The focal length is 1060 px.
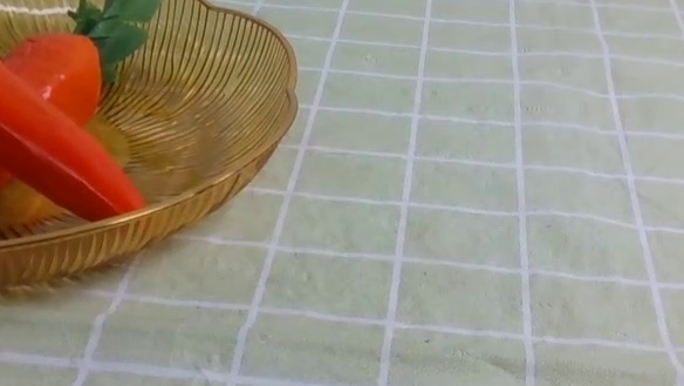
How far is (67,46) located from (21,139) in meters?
0.086

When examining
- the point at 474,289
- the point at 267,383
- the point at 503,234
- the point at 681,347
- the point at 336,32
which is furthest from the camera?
the point at 336,32

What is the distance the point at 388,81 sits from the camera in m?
0.538

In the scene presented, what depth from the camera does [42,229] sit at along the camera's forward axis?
0.409 meters

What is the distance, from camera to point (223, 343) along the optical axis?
1.159ft

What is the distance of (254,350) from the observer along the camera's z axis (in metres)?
0.352

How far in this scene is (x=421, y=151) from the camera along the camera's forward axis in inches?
18.77

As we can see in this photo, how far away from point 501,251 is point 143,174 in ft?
0.502

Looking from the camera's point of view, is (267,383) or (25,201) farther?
(25,201)

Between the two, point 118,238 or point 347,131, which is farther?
point 347,131

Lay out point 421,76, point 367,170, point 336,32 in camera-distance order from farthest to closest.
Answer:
1. point 336,32
2. point 421,76
3. point 367,170

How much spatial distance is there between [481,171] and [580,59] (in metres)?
0.138

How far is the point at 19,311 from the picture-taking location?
367mm

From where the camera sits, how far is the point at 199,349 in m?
0.352

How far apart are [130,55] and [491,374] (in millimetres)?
264

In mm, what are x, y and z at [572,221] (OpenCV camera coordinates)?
(94, 11, 431)

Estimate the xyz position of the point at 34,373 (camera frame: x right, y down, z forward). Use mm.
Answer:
(-99, 58, 341)

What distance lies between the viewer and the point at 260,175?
453 millimetres

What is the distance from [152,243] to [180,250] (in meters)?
0.024

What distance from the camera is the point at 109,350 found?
0.352m

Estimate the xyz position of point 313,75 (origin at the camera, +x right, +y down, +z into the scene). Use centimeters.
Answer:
(-1.4, -5.9, 54.1)

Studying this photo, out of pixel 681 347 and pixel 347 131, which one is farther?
pixel 347 131

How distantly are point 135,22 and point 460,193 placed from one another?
0.559ft
